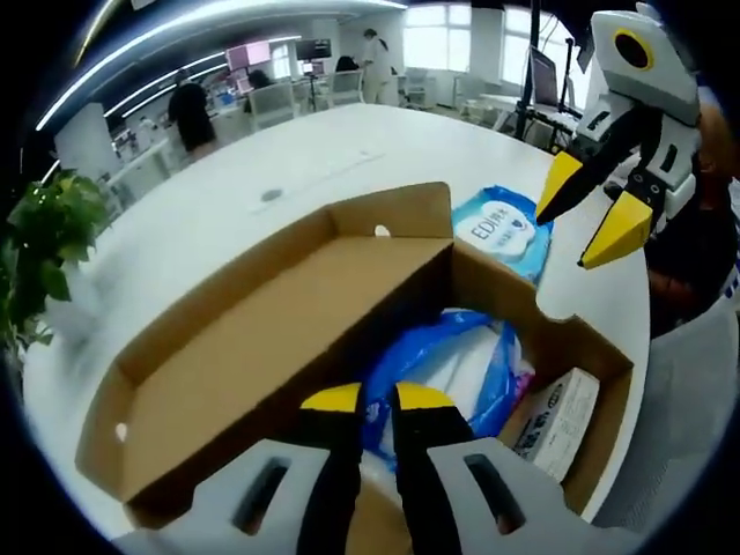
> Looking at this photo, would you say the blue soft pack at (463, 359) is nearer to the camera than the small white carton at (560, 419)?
no
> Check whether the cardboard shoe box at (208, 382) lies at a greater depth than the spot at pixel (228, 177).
no
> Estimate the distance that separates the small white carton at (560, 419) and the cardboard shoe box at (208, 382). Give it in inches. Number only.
8.2
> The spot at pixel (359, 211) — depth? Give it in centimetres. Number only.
22.1
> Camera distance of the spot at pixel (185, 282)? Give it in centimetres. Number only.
25.1
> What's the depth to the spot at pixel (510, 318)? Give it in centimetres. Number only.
14.3
